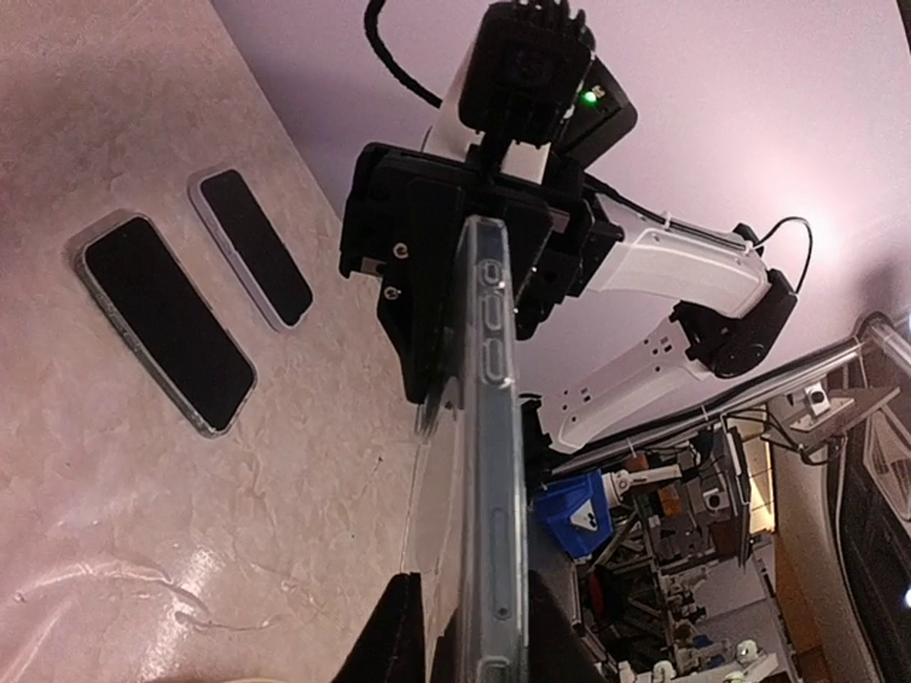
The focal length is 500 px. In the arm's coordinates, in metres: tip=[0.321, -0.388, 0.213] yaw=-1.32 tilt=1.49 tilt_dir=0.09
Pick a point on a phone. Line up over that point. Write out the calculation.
Phone: at (248, 241)
Where the gripper would land: (66, 633)
Error right in the image ≈ -0.026 m (as if seen from straight overhead; perspective puts the point's pixel right of the landing spot)
Error up in the image ≈ 0.325 m
Image right, in the arm's axes = (cos(yaw), sin(yaw)) = (cos(-1.32), sin(-1.32)) = (0.248, -0.969)
Image up, in the arm's axes = (-sin(yaw), cos(yaw)) = (0.969, 0.248)
Move = error right · image right + error up · image up = -0.026 · (0.248, -0.969) + 0.325 · (0.969, 0.248) = (0.308, 0.106) m
New position = tip + move = (0.321, -0.388) + (0.308, 0.106) = (0.629, -0.282) m
Length of the move = √(0.308² + 0.106²) = 0.326 m
Already lined up (within 0.02 m)? 0.326 ≥ 0.02, so no
